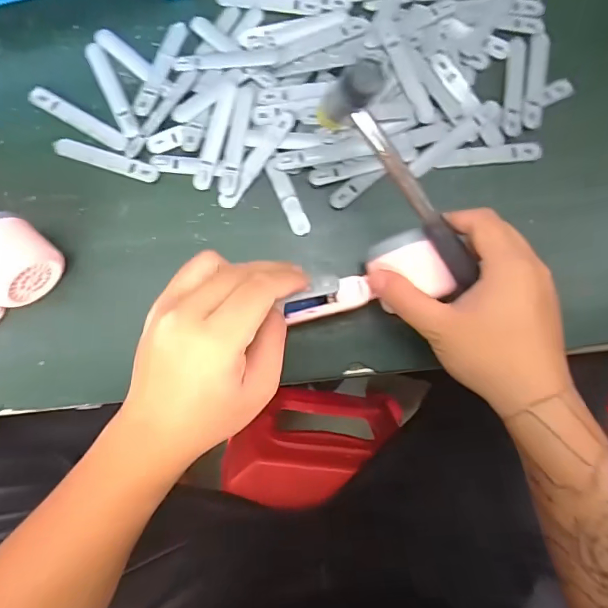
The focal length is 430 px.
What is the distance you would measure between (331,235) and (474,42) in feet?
0.710

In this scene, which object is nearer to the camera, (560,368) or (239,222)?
(560,368)

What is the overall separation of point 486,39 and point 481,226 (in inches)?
8.13

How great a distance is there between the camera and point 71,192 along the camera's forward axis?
374 millimetres

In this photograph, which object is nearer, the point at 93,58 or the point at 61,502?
the point at 61,502

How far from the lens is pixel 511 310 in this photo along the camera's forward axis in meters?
0.268

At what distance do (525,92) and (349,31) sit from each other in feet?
0.536

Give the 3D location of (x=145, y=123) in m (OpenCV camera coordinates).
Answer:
(-0.139, -0.159, 0.375)

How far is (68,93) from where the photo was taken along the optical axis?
1.245ft

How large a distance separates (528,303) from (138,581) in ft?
1.514

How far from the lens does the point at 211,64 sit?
1.227ft

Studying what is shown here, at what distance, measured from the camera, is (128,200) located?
0.371 metres

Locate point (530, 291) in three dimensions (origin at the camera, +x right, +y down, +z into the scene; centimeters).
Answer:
(14.3, -0.8, 27.0)

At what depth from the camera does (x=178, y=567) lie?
17.77 inches

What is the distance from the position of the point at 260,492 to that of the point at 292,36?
0.504m

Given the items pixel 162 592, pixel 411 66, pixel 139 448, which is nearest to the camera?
pixel 139 448

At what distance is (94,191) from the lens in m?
0.371

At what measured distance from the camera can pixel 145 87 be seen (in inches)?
14.81

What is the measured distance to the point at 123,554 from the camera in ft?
0.907

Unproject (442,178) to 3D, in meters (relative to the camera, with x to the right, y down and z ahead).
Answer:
(0.122, -0.111, 0.376)

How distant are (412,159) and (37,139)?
328 mm

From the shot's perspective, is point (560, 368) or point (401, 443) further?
point (401, 443)

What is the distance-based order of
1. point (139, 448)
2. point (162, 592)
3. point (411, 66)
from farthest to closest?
1. point (162, 592)
2. point (411, 66)
3. point (139, 448)
